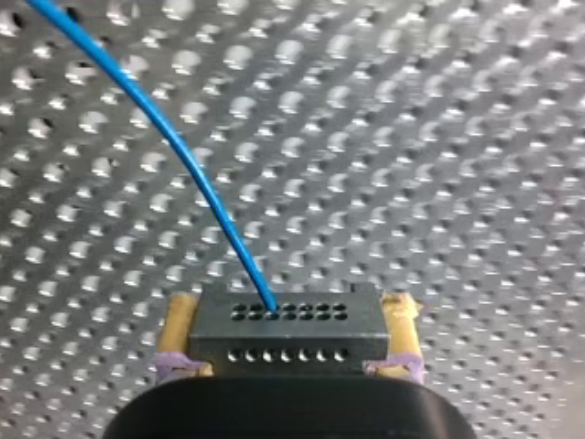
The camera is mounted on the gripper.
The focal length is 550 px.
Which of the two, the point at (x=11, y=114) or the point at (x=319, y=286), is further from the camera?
The point at (x=319, y=286).
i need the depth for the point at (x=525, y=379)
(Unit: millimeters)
Roughly 336 mm.
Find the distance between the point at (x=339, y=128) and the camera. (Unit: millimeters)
Roughly 233 mm.
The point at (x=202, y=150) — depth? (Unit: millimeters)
Roughly 232 mm.
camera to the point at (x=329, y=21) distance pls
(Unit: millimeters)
Roughly 210 mm.
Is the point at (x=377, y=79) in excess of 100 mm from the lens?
Yep.
